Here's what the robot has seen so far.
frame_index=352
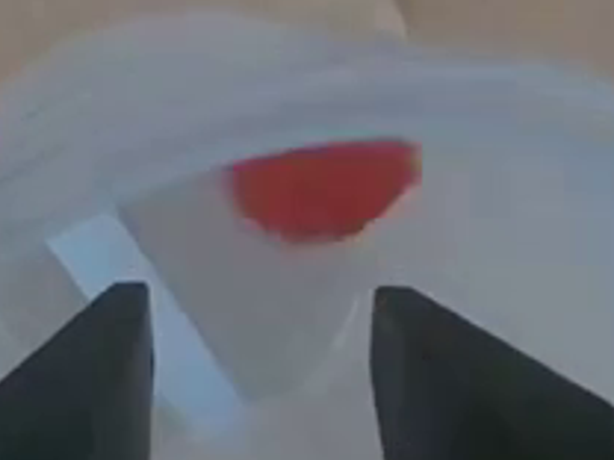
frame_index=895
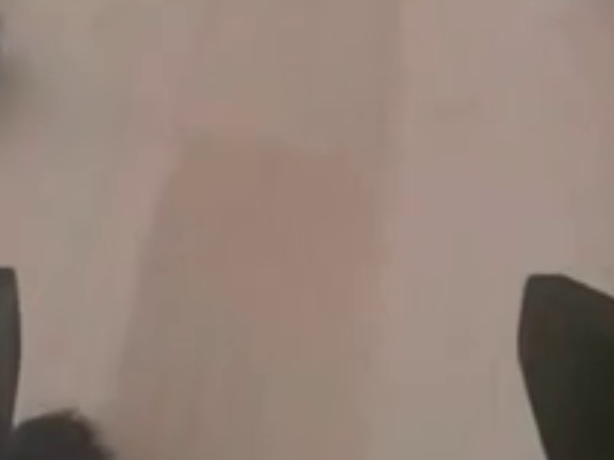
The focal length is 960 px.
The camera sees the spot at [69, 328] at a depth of 18.6 centimetres.
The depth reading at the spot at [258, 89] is 21.3 centimetres.
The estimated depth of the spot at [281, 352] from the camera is 18.4 centimetres.
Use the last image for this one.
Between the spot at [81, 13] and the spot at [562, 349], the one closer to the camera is the spot at [562, 349].
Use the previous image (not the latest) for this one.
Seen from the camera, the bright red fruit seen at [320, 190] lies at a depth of 16.2 centimetres.
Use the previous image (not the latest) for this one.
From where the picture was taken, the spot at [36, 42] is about 14.0 centimetres away.
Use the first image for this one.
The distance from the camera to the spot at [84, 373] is 8.0 centimetres.
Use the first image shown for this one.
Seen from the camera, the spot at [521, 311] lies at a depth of 18.7 centimetres.
